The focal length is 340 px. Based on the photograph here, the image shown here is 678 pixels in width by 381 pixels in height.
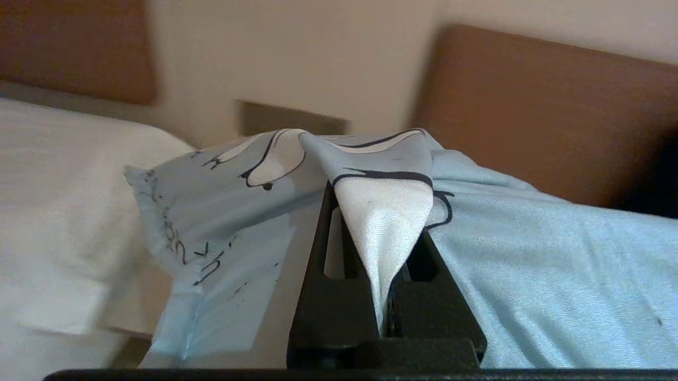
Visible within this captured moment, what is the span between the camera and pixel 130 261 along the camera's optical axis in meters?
0.672

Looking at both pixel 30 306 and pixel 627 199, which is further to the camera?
pixel 627 199

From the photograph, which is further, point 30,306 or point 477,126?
point 477,126

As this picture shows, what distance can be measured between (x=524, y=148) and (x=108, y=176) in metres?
0.851

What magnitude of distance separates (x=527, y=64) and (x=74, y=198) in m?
0.868

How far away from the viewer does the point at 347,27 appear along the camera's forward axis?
68.0 centimetres

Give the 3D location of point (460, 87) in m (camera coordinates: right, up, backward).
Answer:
(0.245, 0.214, -0.683)

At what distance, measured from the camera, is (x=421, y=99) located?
28.75 inches

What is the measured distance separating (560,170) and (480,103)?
0.746 feet

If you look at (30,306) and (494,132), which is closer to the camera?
(30,306)

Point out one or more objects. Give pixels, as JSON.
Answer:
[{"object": "penguin pillow", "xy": [529, 254]}]

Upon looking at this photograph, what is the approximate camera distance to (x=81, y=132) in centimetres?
75.9

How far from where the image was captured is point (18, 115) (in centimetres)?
75.6

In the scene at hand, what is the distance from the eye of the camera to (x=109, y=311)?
622 mm

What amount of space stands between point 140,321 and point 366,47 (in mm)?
681

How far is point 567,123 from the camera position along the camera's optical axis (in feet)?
2.185

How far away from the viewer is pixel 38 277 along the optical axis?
0.529 m

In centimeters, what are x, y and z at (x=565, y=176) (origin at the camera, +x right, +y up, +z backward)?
(48.3, 3.7, -71.9)
